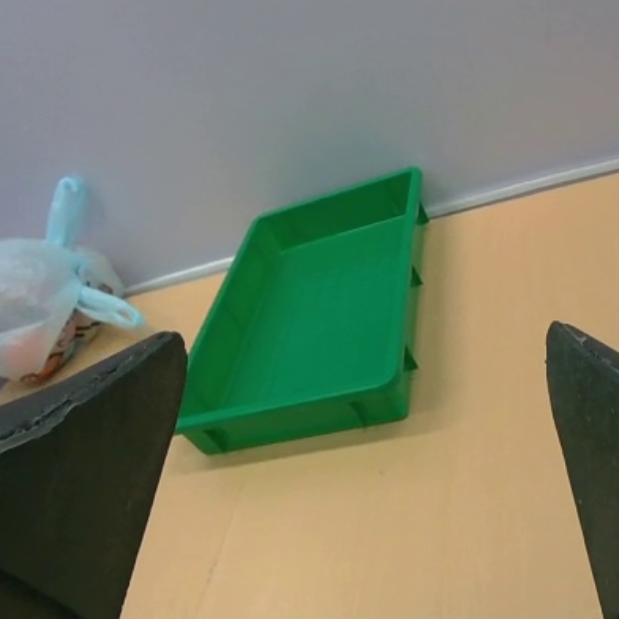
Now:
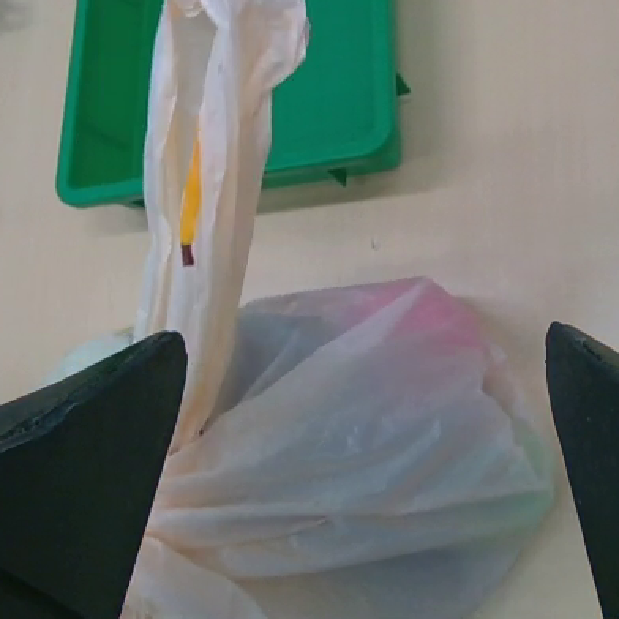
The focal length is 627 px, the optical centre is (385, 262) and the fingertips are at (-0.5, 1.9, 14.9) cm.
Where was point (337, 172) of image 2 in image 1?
[355, 406]
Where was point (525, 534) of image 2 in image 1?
out of view
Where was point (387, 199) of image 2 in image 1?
[394, 440]
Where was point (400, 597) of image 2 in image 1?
out of view
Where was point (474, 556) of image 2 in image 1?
out of view
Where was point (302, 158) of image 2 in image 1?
[331, 392]
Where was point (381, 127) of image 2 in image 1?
[389, 367]
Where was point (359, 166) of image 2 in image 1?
[373, 404]
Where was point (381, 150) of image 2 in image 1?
[389, 385]
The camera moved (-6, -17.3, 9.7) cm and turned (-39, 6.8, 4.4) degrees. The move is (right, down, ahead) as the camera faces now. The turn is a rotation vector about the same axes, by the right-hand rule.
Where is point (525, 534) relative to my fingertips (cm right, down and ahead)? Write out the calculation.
In image 1: out of view, so can't triangulate
Depth ≈ 32.7 cm
Right of the camera ≈ 7.4 cm
Down from the camera ≈ 14.3 cm
Offset = (right, down, depth) − fingertips = (7.4, 14.3, 32.7) − (-0.5, 1.9, 14.9) = (7.9, 12.4, 17.8) cm
Between the fingers? no
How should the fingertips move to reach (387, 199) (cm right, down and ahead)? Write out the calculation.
In image 1: (394, 440)
Lens distortion: small
Without the rotation = (394, 440) rotated by (39, -6.8, -4.4) degrees = (312, -5)
Disparity in y = -5 − 199 = -204 px
Pixels from centre = -5 − 262 = -267 px
Depth = (focal length × move down − pixels from centre × move ahead) ÷ disparity = (627 × (-17.3) − (-267) × 9.7) ÷ (-204) = (-10847.1 − (-2589.9)) ÷ (-204) = -8257.2 ÷ (-204) = 40.5 cm
Right of the camera = (x − centre x) × depth ÷ focal length = (387 − 385) × 40.5 ÷ 627 = 0.1 cm
Down from the camera = (y − centre y) × depth ÷ focal length = (199 − 262) × 40.5 ÷ 627 = -4.1 cm
Offset = (right, down, depth) − fingertips = (0.1, -4.1, 40.5) − (-0.5, 1.9, 14.9) = (0.6, -6.0, 25.6) cm
Between the fingers? no
